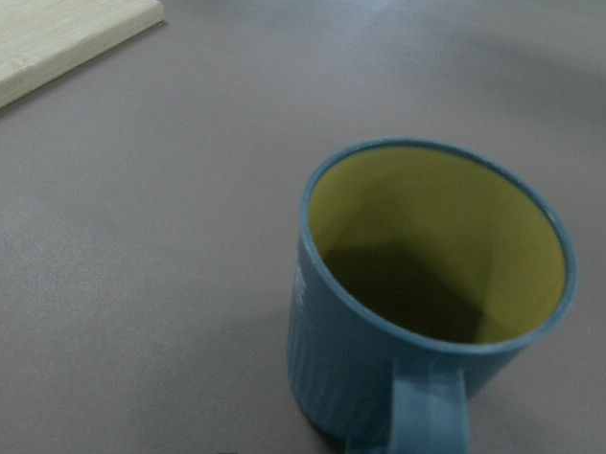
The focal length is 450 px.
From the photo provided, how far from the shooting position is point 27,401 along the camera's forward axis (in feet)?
0.578

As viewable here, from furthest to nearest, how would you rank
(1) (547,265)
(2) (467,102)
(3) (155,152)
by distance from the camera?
(2) (467,102)
(3) (155,152)
(1) (547,265)

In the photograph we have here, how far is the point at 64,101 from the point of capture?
0.311m

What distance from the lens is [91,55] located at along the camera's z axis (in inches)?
13.67

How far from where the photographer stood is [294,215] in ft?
0.857

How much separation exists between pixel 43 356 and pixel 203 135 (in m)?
0.168

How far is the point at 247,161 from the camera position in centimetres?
28.9

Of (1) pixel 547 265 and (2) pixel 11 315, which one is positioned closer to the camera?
(1) pixel 547 265

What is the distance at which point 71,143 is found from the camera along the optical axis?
0.926 feet

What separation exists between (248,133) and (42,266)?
153mm

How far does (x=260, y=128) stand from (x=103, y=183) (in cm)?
11.0

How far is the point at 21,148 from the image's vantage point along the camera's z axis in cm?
27.4

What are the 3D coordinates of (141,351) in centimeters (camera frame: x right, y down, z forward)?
(-7.1, 5.5, 19.5)

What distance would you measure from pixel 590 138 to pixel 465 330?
0.856ft

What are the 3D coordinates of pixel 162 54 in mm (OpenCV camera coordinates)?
(-115, -142, 367)

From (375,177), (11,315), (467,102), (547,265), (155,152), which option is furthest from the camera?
(467,102)

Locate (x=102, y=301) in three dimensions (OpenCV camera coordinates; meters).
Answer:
(-0.094, 0.035, 0.210)

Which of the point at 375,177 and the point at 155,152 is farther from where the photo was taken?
the point at 155,152

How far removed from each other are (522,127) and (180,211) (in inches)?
10.60

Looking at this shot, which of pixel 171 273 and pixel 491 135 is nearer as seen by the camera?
pixel 171 273

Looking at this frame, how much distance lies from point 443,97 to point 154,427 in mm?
321

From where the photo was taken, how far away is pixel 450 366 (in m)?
0.110

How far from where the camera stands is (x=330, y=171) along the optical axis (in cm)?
14.6
